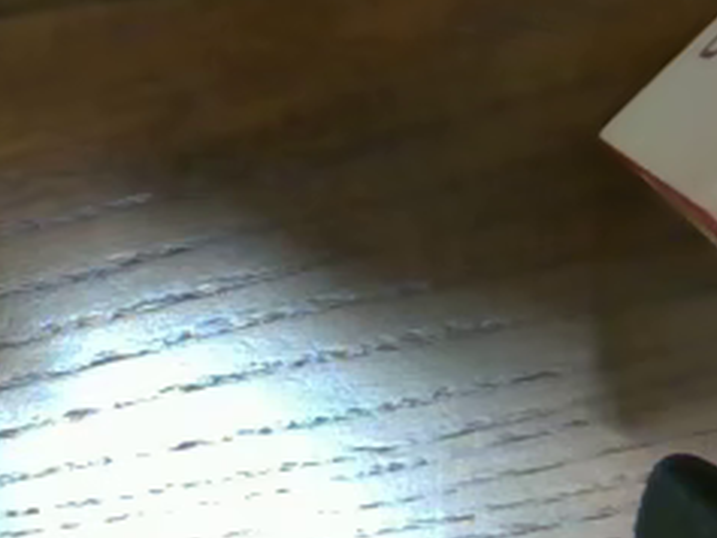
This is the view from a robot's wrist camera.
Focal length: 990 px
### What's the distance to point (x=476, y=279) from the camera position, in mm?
About 108 millimeters

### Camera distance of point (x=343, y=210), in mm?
About 105 millimeters

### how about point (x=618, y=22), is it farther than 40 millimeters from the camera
Yes

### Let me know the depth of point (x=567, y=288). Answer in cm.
About 10.9 centimeters

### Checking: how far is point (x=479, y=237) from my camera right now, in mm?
About 107 millimeters

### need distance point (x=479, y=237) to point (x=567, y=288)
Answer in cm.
About 1.1 centimeters

